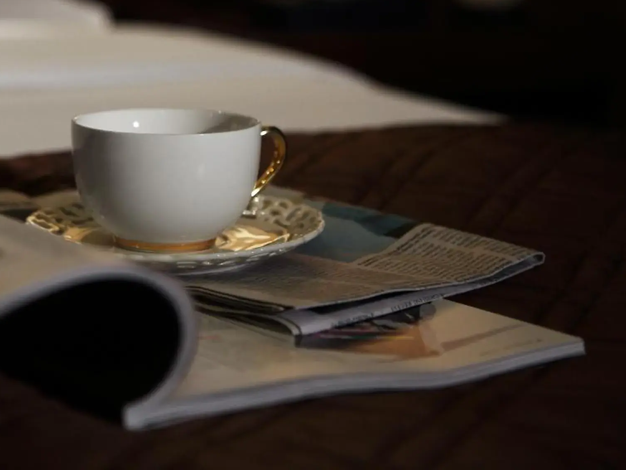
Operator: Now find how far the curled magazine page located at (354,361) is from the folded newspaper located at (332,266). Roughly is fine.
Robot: 4 inches
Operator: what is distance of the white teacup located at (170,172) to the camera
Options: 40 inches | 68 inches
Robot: 40 inches
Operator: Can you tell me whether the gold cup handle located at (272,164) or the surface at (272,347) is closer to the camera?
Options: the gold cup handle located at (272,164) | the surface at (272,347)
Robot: the surface at (272,347)
